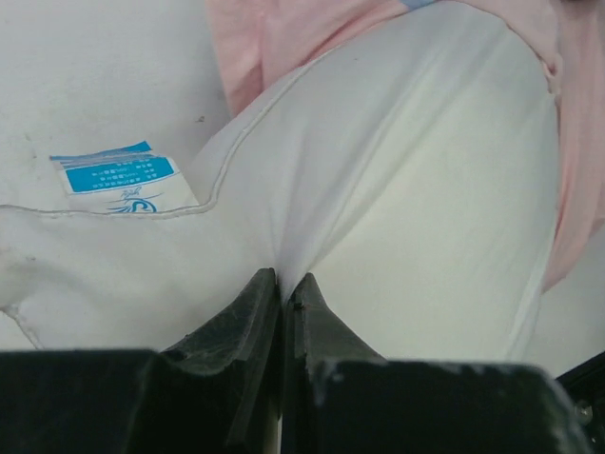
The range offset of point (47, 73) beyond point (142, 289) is 24.7 cm.
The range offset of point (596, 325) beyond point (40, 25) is 14.9 cm.
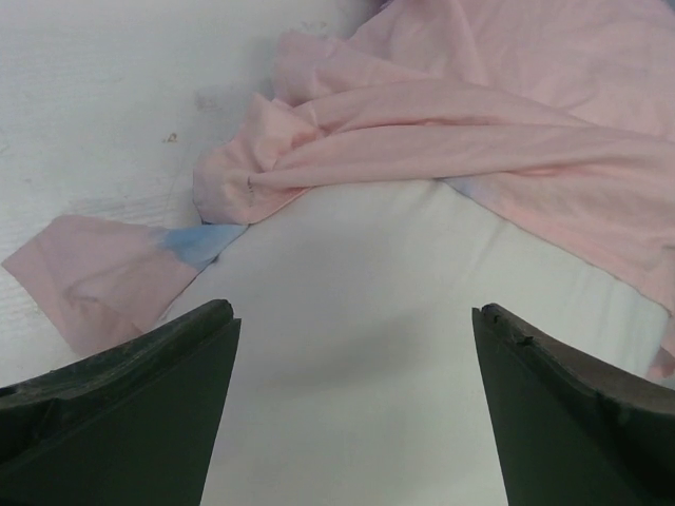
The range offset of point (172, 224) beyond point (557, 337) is 11.6 cm.
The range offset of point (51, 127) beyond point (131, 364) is 23.0 cm.
